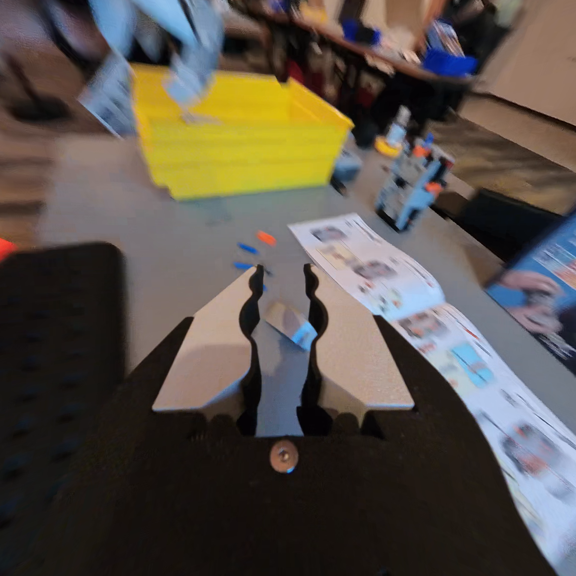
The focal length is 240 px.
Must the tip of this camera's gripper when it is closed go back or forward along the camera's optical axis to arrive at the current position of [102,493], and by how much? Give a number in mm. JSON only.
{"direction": "back", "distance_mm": 105}

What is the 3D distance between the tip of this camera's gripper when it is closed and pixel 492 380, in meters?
0.241

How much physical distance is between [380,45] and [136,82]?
8.696 feet

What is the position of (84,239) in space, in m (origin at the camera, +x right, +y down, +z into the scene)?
(-0.235, -0.056, 0.279)

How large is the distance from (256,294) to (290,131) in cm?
30.7

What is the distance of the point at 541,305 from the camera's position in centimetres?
26.9

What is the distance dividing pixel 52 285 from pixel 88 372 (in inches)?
3.85

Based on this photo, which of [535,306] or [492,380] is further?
[535,306]

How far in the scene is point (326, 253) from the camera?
319 mm

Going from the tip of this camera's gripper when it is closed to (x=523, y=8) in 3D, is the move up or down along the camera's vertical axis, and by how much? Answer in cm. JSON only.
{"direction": "up", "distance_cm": 535.9}

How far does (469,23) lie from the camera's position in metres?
1.801

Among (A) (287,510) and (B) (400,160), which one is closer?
(A) (287,510)

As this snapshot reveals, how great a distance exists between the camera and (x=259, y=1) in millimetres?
3781

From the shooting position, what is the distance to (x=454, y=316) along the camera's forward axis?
0.275 m

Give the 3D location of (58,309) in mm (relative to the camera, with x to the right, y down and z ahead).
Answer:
(-191, 18, 201)

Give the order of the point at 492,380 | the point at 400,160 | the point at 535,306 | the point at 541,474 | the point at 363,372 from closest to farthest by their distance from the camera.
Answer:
the point at 363,372, the point at 541,474, the point at 492,380, the point at 535,306, the point at 400,160

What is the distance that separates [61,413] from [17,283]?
0.135 metres

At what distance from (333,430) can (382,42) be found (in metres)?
2.967

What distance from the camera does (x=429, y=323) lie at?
0.264 m

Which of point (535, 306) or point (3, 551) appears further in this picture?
point (535, 306)

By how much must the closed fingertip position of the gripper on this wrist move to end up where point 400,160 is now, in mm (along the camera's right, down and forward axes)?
(158, -164, 183)

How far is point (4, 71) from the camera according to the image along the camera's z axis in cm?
231.8

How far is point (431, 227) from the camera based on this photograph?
0.407 meters

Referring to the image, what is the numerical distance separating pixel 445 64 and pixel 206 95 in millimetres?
1982

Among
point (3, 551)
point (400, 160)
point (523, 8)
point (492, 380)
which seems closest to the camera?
point (3, 551)

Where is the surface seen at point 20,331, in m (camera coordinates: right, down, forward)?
(-0.205, 0.034, 0.185)

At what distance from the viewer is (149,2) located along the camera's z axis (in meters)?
0.147
